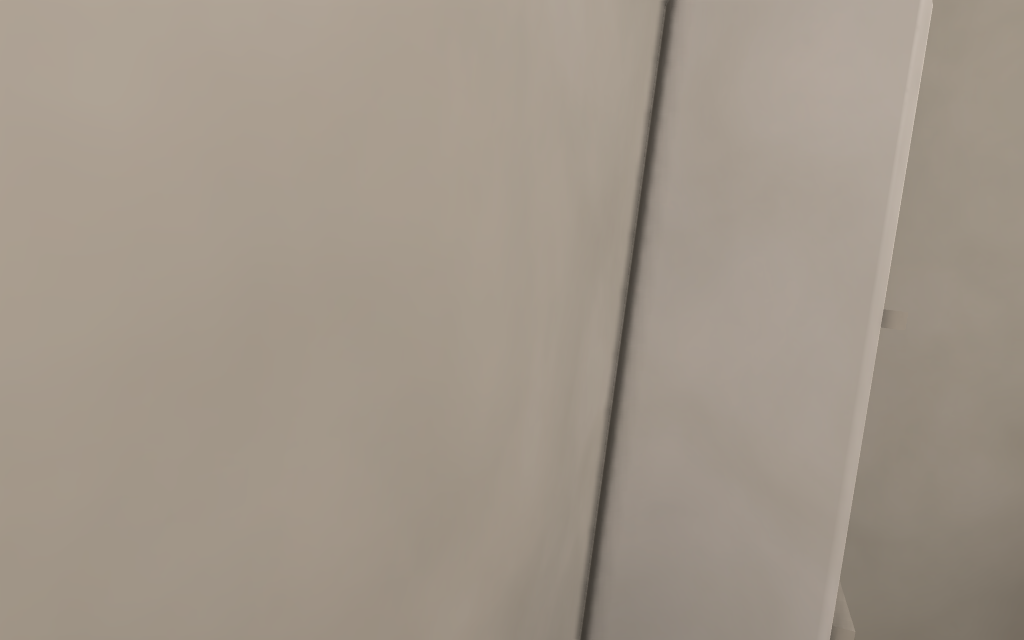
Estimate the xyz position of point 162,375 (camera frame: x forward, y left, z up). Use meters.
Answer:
(0.231, 0.118, -0.019)

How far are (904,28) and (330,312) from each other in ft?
3.00

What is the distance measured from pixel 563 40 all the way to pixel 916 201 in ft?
3.63

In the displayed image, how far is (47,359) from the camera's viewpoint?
192mm

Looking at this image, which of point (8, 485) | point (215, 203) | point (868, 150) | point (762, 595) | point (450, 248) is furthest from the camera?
point (762, 595)

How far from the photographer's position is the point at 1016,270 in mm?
1325

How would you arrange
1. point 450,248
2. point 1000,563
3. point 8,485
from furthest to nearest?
point 1000,563
point 450,248
point 8,485

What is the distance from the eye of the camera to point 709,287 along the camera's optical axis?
3.240 feet

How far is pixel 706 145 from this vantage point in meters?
0.98

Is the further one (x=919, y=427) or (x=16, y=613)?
(x=919, y=427)

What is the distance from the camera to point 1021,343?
1.33m

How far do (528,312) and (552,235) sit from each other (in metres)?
0.08

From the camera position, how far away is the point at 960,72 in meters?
1.35

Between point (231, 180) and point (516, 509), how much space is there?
47.5 cm

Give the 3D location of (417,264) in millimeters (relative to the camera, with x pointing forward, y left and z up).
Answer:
(392, 54, 32)

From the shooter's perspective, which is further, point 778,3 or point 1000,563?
point 1000,563

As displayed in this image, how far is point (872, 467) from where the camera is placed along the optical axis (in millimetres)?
1418

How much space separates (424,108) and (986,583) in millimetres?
1532

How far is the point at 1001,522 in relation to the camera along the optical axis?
1345 mm

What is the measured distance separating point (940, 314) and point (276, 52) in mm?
1462

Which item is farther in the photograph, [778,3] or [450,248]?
[778,3]

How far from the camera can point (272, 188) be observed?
269 millimetres

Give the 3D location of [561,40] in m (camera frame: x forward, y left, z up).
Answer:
(0.579, -0.042, 0.237)
